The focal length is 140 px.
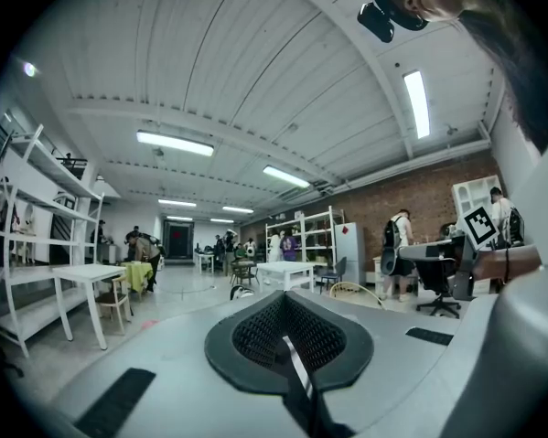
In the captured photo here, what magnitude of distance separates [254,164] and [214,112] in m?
1.51

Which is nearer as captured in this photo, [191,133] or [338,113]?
[338,113]

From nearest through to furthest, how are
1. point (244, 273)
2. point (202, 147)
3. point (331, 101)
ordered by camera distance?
point (331, 101), point (202, 147), point (244, 273)

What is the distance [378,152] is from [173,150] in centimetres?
424.8

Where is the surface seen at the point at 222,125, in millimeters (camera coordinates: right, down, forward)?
(-805, -1456, 1875)

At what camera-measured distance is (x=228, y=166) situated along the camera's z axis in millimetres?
3109

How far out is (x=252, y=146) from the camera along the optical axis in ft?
7.23

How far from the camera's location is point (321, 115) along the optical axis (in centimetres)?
173.6

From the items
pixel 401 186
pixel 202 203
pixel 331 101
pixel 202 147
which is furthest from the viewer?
pixel 202 203

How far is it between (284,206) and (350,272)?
3497mm

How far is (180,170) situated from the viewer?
3.04 meters

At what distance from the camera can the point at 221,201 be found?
17.422 feet

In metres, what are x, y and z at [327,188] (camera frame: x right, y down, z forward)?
(1.486, -0.845, 3.628)

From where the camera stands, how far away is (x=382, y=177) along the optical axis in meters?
2.67

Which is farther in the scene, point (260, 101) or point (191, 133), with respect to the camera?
point (191, 133)

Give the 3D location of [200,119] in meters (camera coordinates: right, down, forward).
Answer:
(-1.090, -1.479, 1.681)

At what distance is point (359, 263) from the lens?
8.704 ft

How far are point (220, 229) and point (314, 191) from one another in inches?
180.25

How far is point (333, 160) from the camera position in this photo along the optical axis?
2849 millimetres

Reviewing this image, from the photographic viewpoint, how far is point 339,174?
11.260 feet

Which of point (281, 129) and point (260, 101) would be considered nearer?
point (260, 101)

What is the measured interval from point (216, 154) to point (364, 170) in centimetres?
361.2

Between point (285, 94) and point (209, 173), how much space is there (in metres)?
2.62
